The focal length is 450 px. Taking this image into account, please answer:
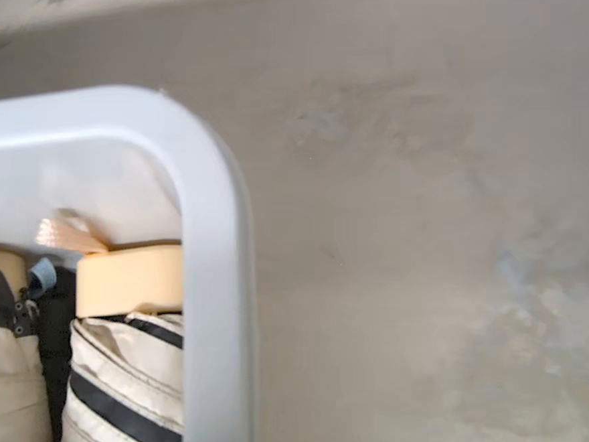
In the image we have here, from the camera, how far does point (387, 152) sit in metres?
0.248

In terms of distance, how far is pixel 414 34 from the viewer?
0.264m

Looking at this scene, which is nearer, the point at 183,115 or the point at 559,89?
the point at 183,115

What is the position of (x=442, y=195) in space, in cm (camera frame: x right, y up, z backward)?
(6.9, 1.1, -24.2)

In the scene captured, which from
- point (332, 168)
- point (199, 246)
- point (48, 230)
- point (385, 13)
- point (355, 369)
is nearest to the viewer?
point (199, 246)

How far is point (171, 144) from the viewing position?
0.317 feet

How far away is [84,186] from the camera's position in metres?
0.115

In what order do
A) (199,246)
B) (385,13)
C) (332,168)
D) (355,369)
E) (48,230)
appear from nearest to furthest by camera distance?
(199,246) < (48,230) < (355,369) < (332,168) < (385,13)

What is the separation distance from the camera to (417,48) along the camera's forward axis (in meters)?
0.262

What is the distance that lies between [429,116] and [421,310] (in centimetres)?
9.2

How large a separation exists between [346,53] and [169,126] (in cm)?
18.5

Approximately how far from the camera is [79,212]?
0.414 feet

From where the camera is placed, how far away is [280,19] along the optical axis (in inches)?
10.65

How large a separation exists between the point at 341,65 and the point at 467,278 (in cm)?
12.1

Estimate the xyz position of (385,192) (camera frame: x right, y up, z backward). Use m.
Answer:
(0.043, 0.013, -0.243)

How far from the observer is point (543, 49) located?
0.259m

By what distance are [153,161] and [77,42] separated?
22.5 centimetres

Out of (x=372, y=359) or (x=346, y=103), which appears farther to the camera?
(x=346, y=103)

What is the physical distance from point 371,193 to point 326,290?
51 millimetres

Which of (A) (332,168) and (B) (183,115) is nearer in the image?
(B) (183,115)

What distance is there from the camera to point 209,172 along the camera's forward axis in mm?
95

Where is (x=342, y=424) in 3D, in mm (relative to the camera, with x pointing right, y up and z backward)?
(21, -90, -216)

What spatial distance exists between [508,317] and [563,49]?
4.97 inches
